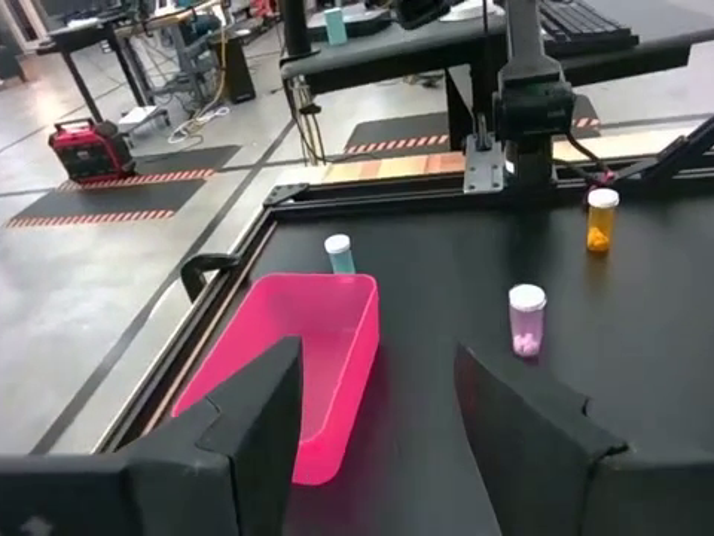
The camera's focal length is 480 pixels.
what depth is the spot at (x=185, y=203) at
287.6 cm
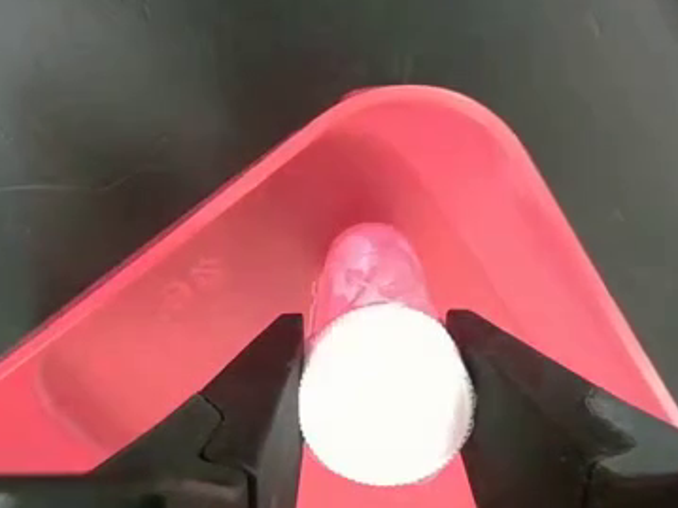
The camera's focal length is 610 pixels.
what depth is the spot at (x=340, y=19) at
13.8 cm
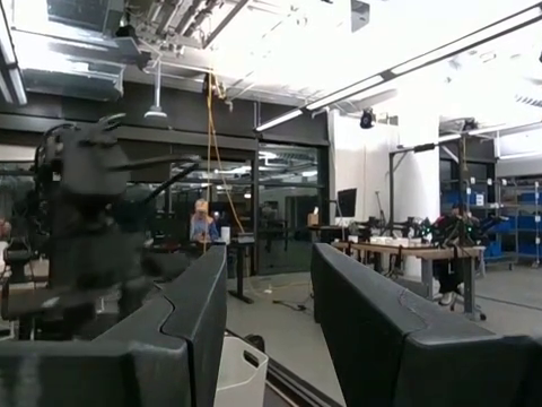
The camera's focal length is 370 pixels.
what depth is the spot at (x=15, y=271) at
162.2 cm
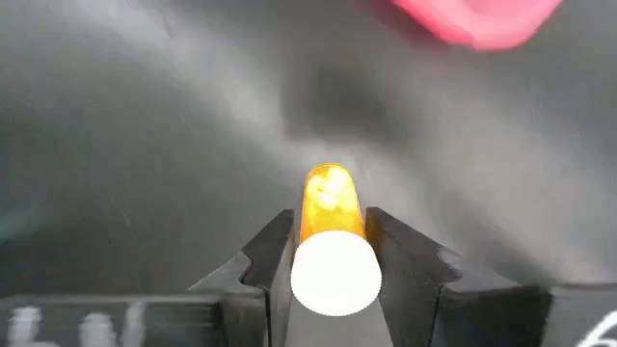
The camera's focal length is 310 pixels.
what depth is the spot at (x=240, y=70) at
24.3 cm
